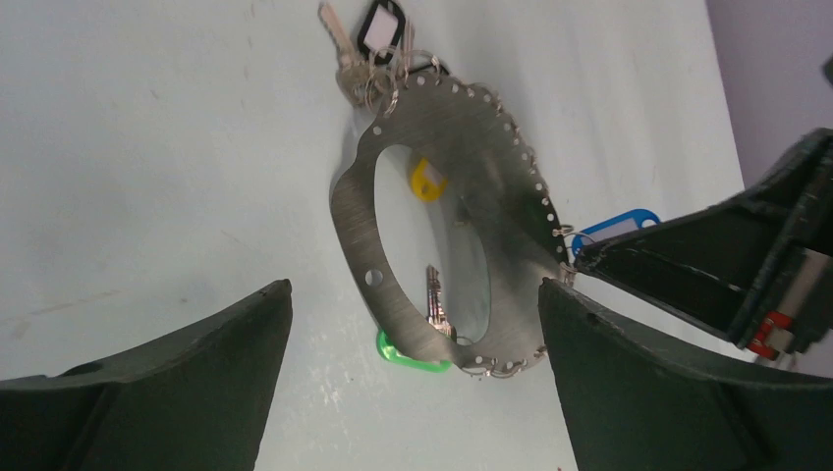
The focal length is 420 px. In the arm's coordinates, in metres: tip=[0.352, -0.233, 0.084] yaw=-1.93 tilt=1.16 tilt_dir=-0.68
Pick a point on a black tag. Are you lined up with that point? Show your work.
Black tag: pixel (383, 28)
Spot straight below the gripper: (331, 297)
Offset right in the picture ≈ 0.024 m
Offset up in the picture ≈ 0.153 m
Picture right, in the arm's axes = (cos(yaw), sin(yaw)) = (cos(-1.93), sin(-1.93)) = (-0.352, -0.936)
Picture up, in the arm's axes = (-sin(yaw), cos(yaw)) = (0.936, -0.352)
Move = offset right · picture right + offset up · picture up = 0.024 · (-0.352, -0.936) + 0.153 · (0.936, -0.352) = (0.135, -0.076) m
Goal = tip + move = (0.352, -0.233) + (0.135, -0.076) = (0.487, -0.309) m
Length of the move = √(0.135² + (-0.076)²) = 0.155 m
Lined up (within 0.02 m)? 0.155 ≥ 0.02, so no
